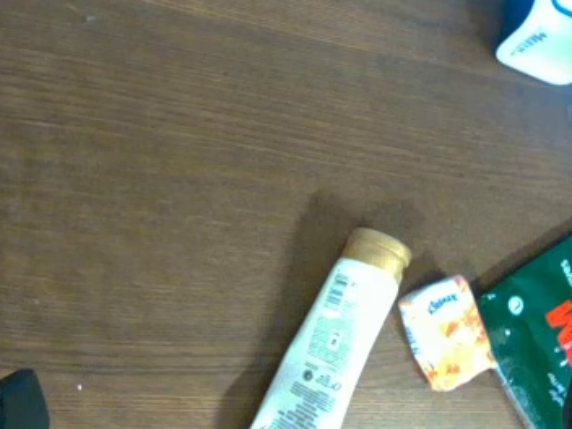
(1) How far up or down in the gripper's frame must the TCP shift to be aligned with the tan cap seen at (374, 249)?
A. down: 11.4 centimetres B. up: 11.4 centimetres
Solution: A
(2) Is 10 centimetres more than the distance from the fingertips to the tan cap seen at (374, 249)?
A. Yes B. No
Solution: B
